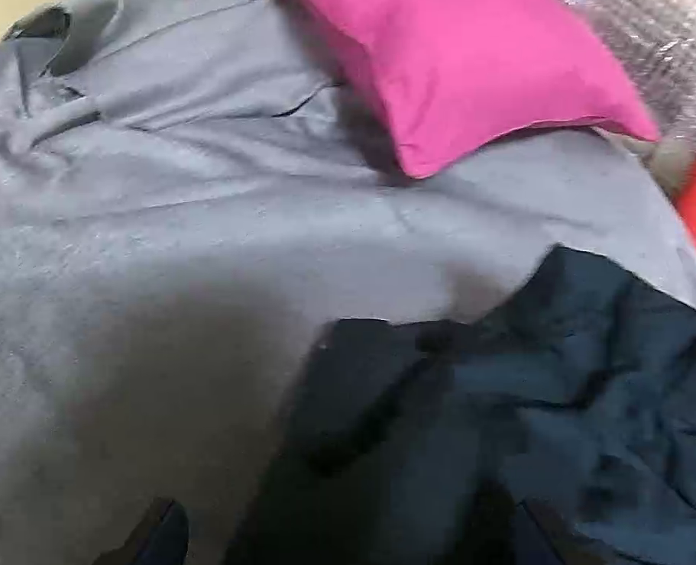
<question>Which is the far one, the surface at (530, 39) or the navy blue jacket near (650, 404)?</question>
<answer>The surface at (530, 39)</answer>
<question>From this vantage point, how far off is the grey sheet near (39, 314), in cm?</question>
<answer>18.1 centimetres</answer>
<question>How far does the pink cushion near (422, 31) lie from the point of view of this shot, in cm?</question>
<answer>30.0 centimetres</answer>
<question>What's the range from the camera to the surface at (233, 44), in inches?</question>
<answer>14.7 inches</answer>
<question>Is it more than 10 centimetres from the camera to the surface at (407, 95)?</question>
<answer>Yes</answer>
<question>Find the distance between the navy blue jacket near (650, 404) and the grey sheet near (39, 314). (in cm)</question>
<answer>26.8 centimetres</answer>
